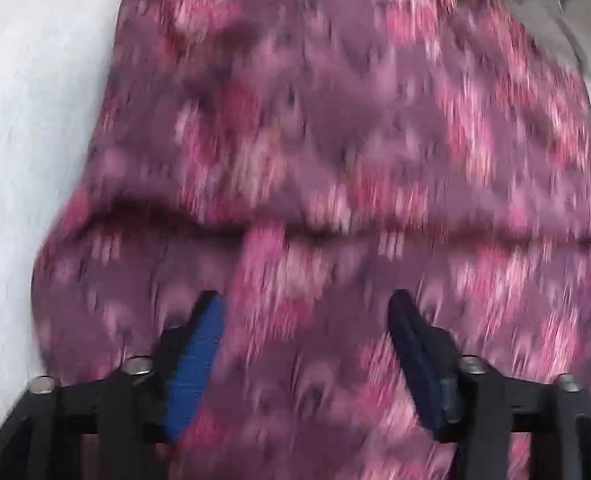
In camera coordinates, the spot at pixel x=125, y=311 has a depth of 13 cm.
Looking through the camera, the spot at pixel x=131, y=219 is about 14 cm away.
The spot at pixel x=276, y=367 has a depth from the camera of 14 cm.
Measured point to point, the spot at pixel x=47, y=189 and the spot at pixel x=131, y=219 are 5 cm apart.
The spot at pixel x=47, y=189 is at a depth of 14 cm.
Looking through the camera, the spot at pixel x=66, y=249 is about 13 cm away.
